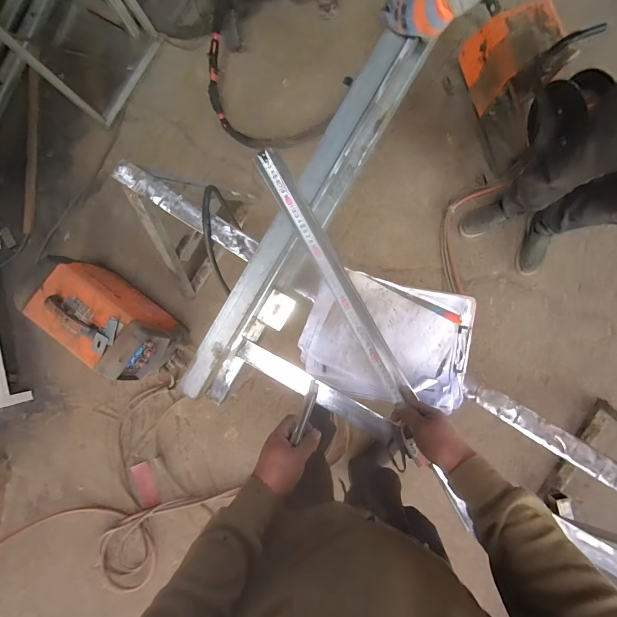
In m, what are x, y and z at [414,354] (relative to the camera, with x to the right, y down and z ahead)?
(0.215, 0.094, 0.650)

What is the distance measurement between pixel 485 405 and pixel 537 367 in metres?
0.895

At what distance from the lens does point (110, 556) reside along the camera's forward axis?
54.48 inches

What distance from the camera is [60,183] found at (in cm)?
149.3

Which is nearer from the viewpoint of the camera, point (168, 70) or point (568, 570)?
point (568, 570)

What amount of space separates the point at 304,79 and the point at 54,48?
1.319 m

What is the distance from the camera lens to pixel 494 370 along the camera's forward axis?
4.372ft

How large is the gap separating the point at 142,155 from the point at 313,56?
88.1 cm

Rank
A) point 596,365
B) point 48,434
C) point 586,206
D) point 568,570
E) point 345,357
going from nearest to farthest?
point 568,570 → point 345,357 → point 586,206 → point 596,365 → point 48,434

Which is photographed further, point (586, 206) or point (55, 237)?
point (55, 237)

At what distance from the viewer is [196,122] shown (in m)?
1.450

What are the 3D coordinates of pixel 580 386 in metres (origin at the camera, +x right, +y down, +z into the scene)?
(1.114, 0.320, 1.308)

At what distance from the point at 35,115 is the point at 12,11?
411 mm

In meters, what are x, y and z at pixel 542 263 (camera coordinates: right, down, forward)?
(0.968, -0.188, 1.318)

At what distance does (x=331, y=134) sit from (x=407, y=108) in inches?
42.17

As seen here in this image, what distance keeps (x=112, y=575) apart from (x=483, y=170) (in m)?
2.429

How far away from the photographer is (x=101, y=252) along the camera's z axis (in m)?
1.450

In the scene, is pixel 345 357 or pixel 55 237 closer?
pixel 345 357

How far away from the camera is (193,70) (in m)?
1.398

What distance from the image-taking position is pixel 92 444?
1443 millimetres

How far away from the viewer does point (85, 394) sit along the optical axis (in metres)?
1.409

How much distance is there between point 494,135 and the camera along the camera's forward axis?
4.239ft

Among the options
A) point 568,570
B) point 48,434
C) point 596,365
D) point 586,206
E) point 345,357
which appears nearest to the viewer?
point 568,570
